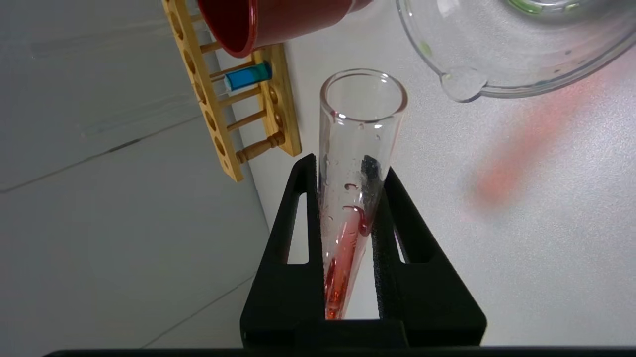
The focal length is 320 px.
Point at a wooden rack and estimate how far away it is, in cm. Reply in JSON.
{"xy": [272, 90], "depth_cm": 35.2}
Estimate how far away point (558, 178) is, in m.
0.152
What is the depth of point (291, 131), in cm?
36.2
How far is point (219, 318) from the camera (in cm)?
76.5
